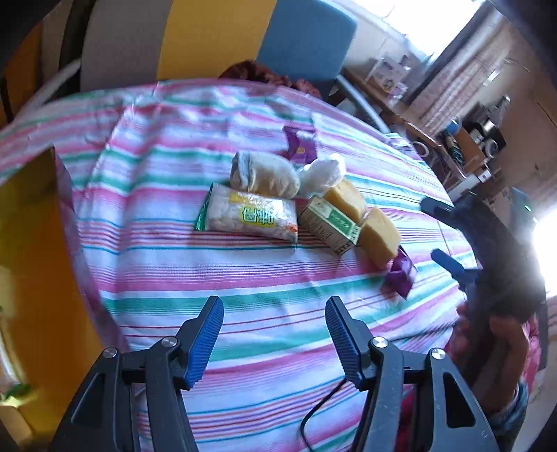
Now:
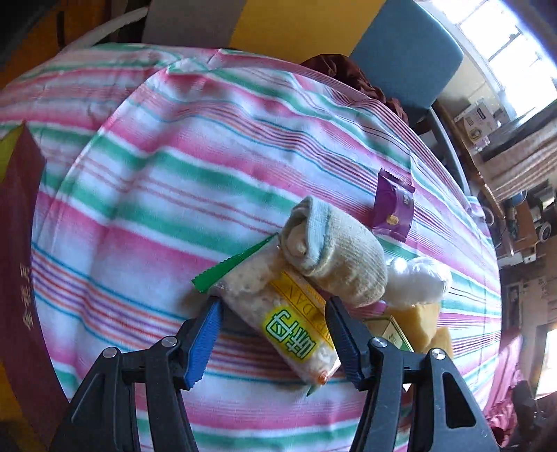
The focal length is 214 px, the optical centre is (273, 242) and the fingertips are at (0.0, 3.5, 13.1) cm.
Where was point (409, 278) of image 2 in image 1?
[313, 170]
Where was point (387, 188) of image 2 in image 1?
[291, 135]
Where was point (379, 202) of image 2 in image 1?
[290, 146]
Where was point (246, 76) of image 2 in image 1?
[186, 98]
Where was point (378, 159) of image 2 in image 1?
[287, 123]
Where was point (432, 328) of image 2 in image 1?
[358, 203]
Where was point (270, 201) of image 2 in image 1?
[221, 158]
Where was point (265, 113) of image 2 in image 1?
[204, 116]
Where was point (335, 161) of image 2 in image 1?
[256, 131]
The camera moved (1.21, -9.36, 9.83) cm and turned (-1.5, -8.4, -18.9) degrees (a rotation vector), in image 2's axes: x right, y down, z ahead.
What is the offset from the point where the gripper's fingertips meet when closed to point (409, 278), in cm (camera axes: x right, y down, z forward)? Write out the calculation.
Same point in image 1: (313, 170)
Lens distortion: too large to triangulate
Estimated depth ≈ 12.8 cm
Right of the camera ≈ 9.6 cm
Down from the camera ≈ 2.6 cm
Offset = (right, down, depth) - fingertips = (9.6, 2.6, 12.8) - (0.0, 3.5, 13.1) = (9.6, -0.9, -0.3) cm
Would closing now pinch that exact spot? no
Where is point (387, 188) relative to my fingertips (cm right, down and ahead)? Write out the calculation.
Same point in image 1: (291, 135)
Lens distortion: too large to triangulate
Estimated depth ≈ 17.8 cm
Right of the camera ≈ 10.8 cm
Down from the camera ≈ -5.1 cm
Offset = (right, down, depth) - fingertips = (10.8, -5.1, 17.8) - (0.0, 3.5, 13.1) = (10.8, -8.6, 4.7) cm
Would closing now pinch that exact spot? no
